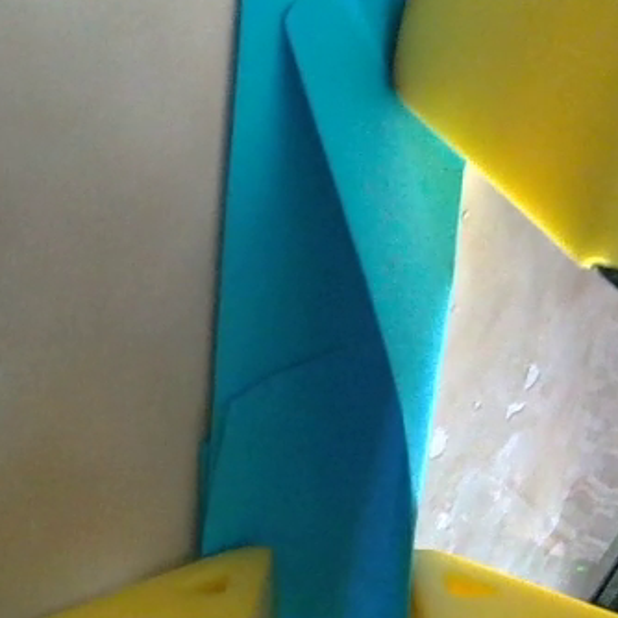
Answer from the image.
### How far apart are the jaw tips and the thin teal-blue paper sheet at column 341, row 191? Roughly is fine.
Estimated at 5 centimeters.

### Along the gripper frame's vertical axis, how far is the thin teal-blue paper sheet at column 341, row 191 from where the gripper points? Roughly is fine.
You'd move 5 centimeters up.

